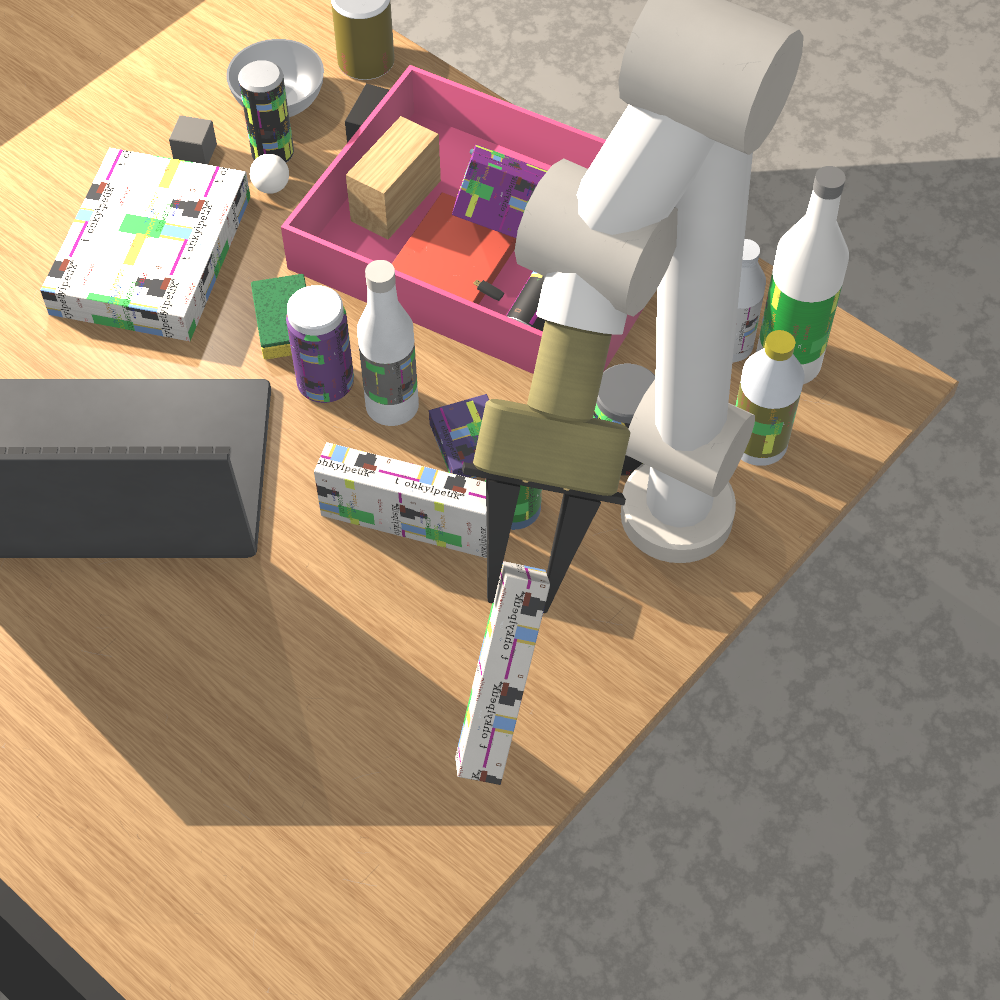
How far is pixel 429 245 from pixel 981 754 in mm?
1259

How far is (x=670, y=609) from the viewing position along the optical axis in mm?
1803

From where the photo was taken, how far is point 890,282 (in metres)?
3.190

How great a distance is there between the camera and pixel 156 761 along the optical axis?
5.614ft

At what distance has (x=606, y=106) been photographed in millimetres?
3434

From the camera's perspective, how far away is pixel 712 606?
1.805 m

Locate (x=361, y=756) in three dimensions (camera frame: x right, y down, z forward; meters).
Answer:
(-0.138, 0.255, 1.714)

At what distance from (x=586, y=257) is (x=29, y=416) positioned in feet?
2.779

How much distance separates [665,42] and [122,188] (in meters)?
1.036

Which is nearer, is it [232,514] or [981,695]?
[232,514]

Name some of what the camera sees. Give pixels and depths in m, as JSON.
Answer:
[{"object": "cube", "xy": [193, 140], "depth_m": 2.108}, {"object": "bottle", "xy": [771, 397], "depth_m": 1.794}]

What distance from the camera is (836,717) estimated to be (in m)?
2.714

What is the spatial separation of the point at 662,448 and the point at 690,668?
0.772ft

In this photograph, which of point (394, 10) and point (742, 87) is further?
point (394, 10)

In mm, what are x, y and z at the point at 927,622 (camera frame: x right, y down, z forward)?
(696, 199, 2805)

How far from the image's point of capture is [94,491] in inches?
66.93

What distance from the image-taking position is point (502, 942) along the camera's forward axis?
2520 millimetres
